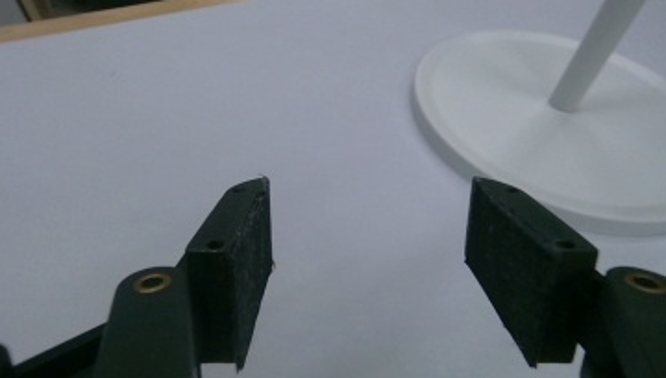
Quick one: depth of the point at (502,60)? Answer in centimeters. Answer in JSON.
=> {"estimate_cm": 32.2}
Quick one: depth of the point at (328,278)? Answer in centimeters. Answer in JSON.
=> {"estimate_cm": 18.6}
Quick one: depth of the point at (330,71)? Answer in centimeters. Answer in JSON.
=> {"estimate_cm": 30.7}
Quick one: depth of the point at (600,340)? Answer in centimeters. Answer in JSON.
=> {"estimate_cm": 6.5}
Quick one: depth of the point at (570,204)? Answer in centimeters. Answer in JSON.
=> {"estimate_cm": 22.0}
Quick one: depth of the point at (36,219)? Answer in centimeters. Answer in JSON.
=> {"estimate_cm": 19.7}
